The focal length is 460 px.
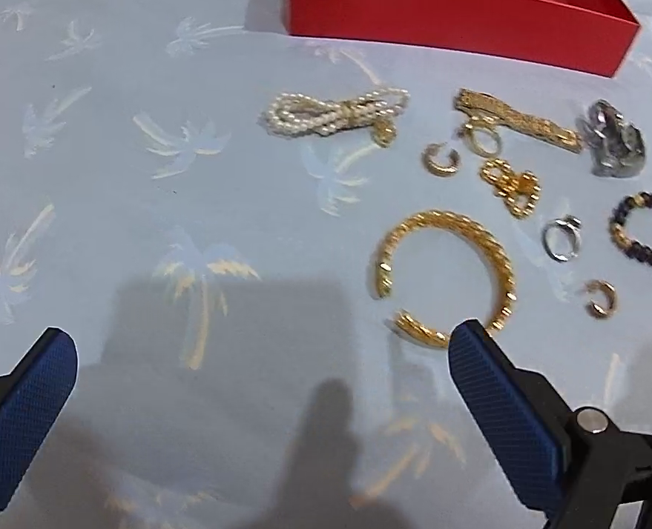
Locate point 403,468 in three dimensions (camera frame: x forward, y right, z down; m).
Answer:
(0.150, 0.029, 0.073)

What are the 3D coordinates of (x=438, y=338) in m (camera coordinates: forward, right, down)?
(0.170, 0.043, 0.029)

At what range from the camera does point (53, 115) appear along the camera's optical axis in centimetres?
20.8

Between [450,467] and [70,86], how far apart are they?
26.9cm

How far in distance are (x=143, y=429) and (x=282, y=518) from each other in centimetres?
5.8

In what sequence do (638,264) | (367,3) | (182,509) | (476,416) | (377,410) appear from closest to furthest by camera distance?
(476,416) < (182,509) < (377,410) < (638,264) < (367,3)

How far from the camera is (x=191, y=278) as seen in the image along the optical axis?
0.575 ft

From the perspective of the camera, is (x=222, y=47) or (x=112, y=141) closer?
(x=112, y=141)

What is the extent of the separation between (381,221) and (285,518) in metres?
0.125

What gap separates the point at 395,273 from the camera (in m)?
0.185

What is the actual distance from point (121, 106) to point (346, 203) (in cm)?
13.1

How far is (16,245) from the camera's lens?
172 mm

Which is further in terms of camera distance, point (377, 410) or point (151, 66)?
point (151, 66)

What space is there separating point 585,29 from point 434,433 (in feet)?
0.836

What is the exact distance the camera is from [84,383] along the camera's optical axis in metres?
0.151

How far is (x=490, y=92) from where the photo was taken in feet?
0.796

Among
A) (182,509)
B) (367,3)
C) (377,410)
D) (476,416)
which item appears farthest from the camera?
(367,3)

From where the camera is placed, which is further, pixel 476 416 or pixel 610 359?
pixel 610 359

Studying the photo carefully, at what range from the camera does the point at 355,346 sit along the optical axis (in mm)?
170

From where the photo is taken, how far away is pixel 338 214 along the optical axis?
195 mm

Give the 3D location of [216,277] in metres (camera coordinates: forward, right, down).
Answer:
(0.177, -0.043, 0.006)

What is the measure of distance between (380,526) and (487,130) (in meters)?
0.194

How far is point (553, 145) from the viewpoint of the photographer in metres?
0.228
